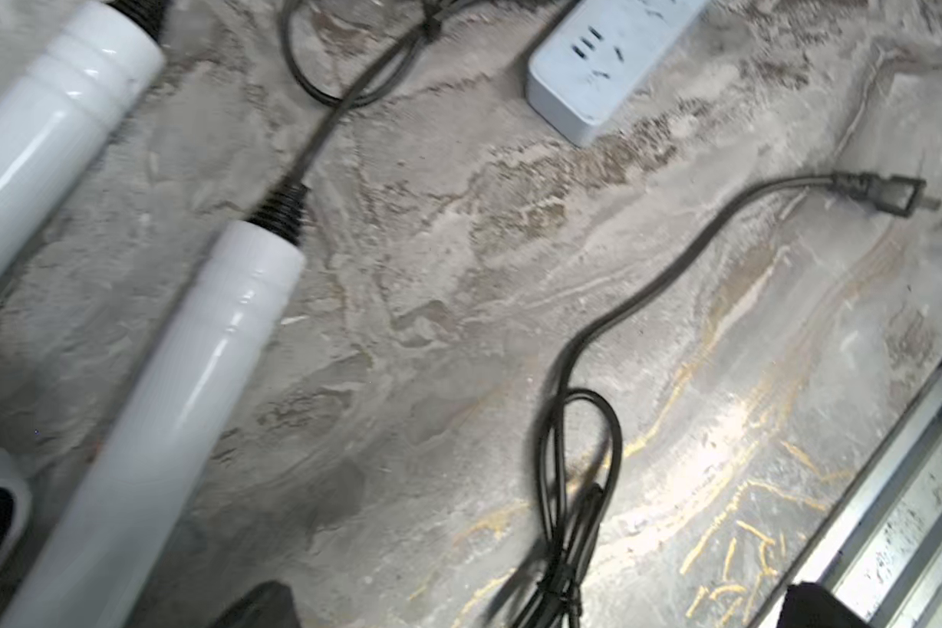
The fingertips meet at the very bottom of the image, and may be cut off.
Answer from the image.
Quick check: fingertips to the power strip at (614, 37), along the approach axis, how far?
around 216mm
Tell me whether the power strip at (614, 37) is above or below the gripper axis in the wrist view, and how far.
up 90mm
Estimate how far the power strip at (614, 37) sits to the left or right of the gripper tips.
right 36mm
